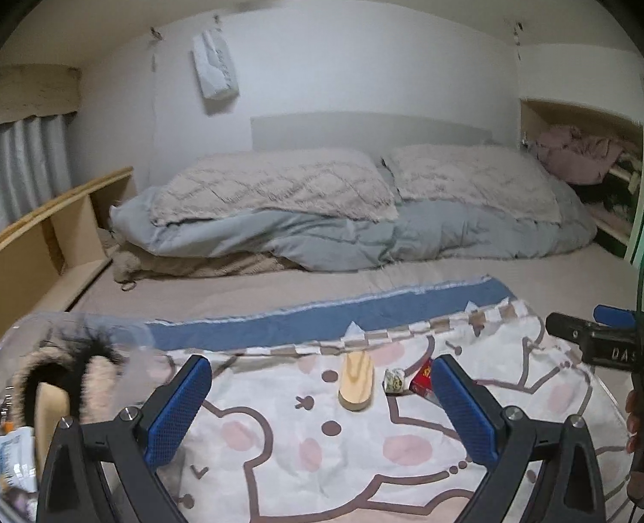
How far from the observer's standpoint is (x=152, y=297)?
0.567m

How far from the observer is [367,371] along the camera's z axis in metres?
0.339

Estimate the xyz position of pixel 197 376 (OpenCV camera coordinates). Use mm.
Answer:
(-51, 46, 92)

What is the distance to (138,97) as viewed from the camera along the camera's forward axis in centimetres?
74.4

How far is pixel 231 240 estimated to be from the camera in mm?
611

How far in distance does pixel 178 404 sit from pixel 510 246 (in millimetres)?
868

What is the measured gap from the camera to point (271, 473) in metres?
0.228

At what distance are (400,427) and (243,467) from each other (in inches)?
8.00

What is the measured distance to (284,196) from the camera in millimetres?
649

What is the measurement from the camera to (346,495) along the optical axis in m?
0.200

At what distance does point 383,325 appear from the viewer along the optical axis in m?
0.439

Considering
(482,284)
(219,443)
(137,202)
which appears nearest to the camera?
(219,443)

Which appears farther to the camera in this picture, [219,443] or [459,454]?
[219,443]

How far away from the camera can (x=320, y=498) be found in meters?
0.198

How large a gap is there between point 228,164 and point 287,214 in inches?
11.37

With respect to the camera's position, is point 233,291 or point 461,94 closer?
point 233,291

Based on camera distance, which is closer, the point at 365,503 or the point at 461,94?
the point at 365,503

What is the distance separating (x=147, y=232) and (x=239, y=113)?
0.608m

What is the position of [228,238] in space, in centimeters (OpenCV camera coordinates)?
(-22.5, -5.7, 61.1)

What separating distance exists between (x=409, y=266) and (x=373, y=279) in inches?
4.79

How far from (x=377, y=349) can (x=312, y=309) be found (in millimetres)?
157

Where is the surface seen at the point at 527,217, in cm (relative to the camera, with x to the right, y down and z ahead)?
(70.9, -16.8, 69.8)

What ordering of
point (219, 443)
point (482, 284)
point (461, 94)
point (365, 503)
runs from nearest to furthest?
point (365, 503) → point (219, 443) → point (482, 284) → point (461, 94)
